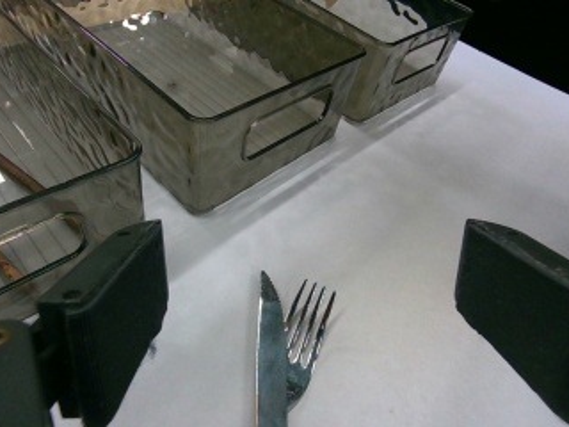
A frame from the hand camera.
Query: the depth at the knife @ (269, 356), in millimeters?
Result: 194mm or so.
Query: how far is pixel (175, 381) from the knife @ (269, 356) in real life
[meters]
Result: It's about 0.047m.
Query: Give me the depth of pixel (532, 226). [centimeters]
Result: Somewhere near 30.0cm.
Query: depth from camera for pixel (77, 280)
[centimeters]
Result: 6.9cm.
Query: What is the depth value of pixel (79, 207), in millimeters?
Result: Approximately 163mm.
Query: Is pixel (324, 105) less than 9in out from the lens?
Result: no
